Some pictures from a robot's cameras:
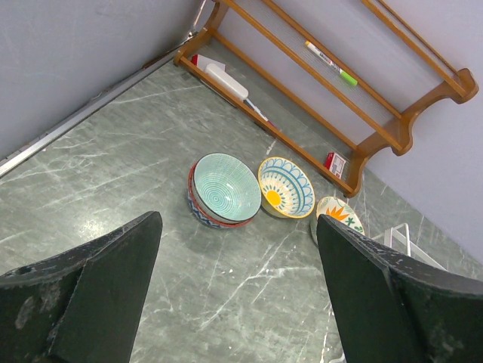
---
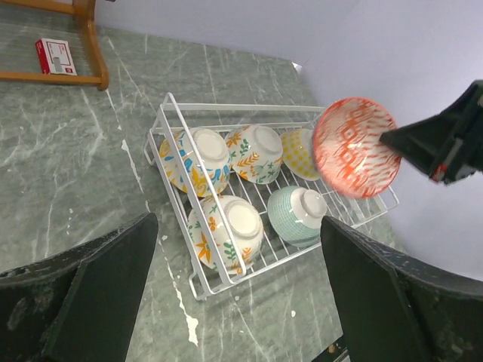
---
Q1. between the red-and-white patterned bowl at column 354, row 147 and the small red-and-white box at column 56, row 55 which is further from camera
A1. The small red-and-white box

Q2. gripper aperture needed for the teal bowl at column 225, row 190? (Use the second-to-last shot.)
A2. Roughly 4.4 in

